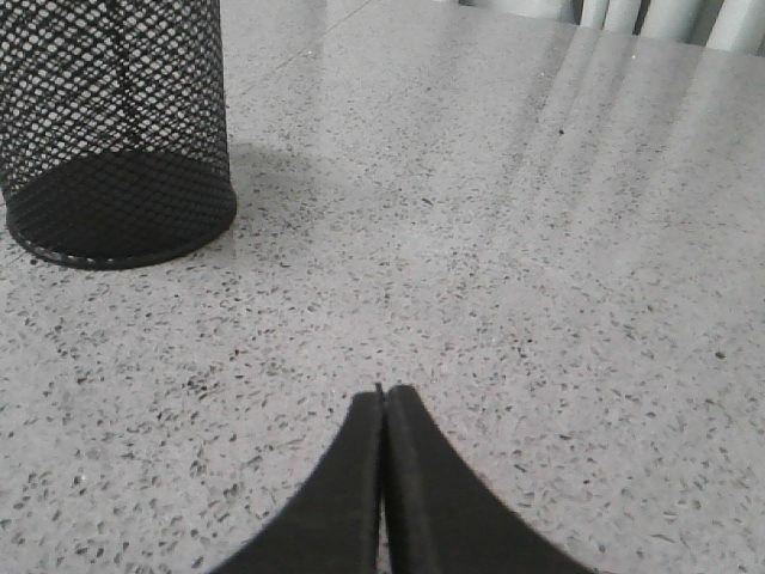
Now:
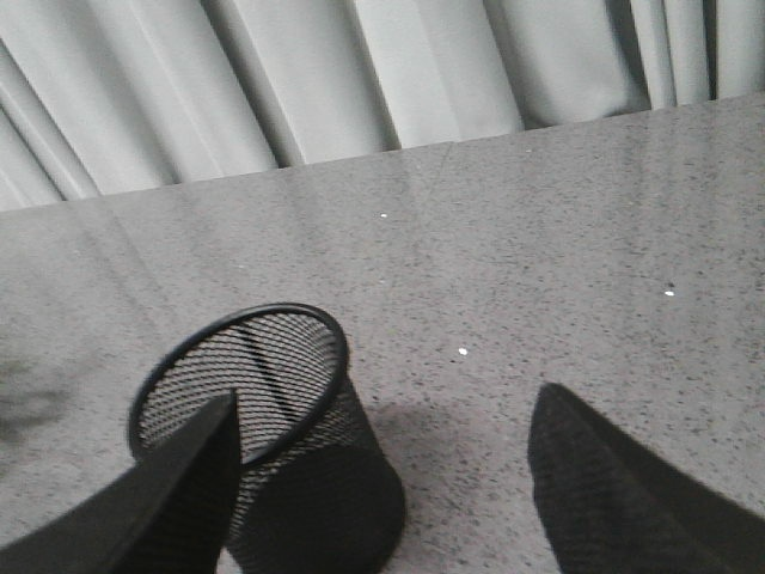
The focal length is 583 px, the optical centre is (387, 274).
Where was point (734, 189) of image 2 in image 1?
[635, 91]
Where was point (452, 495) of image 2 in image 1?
[291, 219]
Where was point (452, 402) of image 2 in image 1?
[317, 158]
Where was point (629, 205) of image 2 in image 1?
[539, 76]
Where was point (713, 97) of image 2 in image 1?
[635, 33]
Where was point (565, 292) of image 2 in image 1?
[460, 114]
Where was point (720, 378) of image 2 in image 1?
[583, 199]
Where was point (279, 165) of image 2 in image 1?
out of view
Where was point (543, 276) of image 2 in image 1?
[442, 99]
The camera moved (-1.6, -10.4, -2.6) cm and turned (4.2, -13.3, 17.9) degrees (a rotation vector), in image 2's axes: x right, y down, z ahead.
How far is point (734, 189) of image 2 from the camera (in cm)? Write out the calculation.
Same point in image 1: (635, 91)
Lens distortion: small
Without the rotation = (635, 91) rotated by (-4.2, 13.3, -17.9) degrees = (731, 22)
Disparity in y = 22 - 189 = -167 px
Pixels from centre = 22 - 274 = -252 px
Depth = (focal length * move down - pixels from centre * move ahead) / disparity = (583 * (-10.4) - (-252) * (-2.6)) / (-167) = (-6063.2 - 655.2) / (-167) = -6718.4 / (-167) = 40.2 cm
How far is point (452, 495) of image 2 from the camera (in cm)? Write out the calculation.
Same point in image 1: (291, 219)
Lens distortion: small
Without the rotation = (291, 219) rotated by (-4.2, 13.3, -17.9) degrees = (420, 273)
Disparity in y = 273 - 495 = -222 px
Pixels from centre = 273 - 274 = -1 px
Depth = (focal length * move down - pixels from centre * move ahead) / disparity = (583 * (-10.4) - (-1) * (-2.6)) / (-222) = (-6063.2 - 2.6) / (-222) = -6065.8 / (-222) = 27.3 cm
